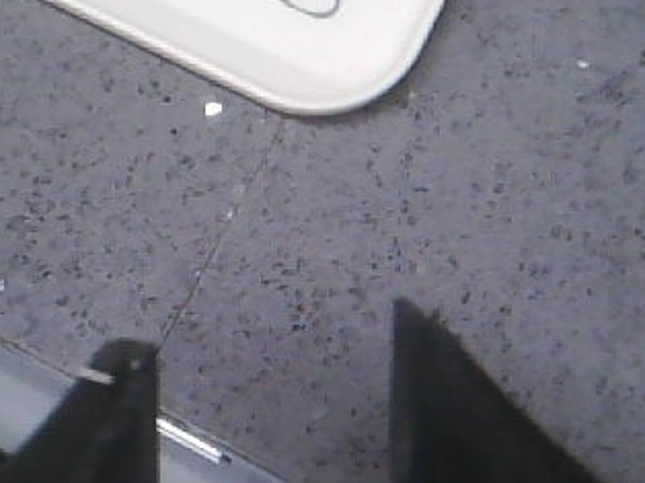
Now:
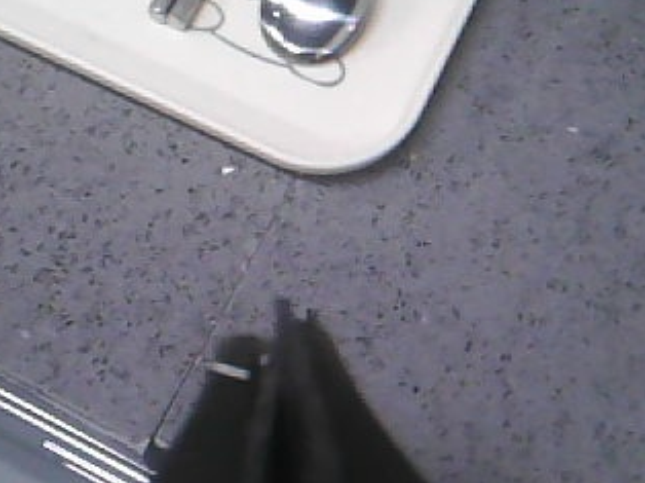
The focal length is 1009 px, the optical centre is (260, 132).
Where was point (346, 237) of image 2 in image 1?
[338, 181]
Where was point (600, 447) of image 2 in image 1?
[602, 403]
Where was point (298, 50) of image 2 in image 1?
out of view
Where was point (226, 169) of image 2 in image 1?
[211, 109]
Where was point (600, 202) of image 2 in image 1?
[610, 143]
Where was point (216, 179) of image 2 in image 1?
[201, 119]
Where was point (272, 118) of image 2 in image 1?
[260, 52]
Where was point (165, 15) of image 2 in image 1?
out of view
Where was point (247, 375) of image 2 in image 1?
on the gripper
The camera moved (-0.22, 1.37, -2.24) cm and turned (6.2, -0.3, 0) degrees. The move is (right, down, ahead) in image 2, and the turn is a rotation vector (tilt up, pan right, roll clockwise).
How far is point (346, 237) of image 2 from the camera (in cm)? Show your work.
Match in image 1: (338, 181)
Lens distortion: small
Corrected for the turn = (338, 181) rotated by (-6.2, 0.3, 0) degrees = (344, 291)
Parallax in y = 291 − 237 = 54 px
Pixels from centre = 291 − 132 = 159 px
Depth = (focal length × move down − pixels from centre × move ahead) / parallax = (1009 × 1.37 − 159 × (-2.24)) / 54 = (1382.33 − (-356.16)) / 54 = 1738.49 / 54 = 32.2 cm
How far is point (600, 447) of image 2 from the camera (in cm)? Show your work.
Match in image 1: (602, 403)
Lens distortion: small
Corrected for the turn = (602, 403) rotated by (-6.2, 0.3, 0) degrees = (620, 525)
Parallax in y = 525 − 447 = 78 px
Pixels from centre = 525 − 132 = 393 px
Depth = (focal length × move down − pixels from centre × move ahead) / parallax = (1009 × 1.37 − 393 × (-2.24)) / 78 = (1382.33 − (-880.32)) / 78 = 2262.65 / 78 = 29.0 cm
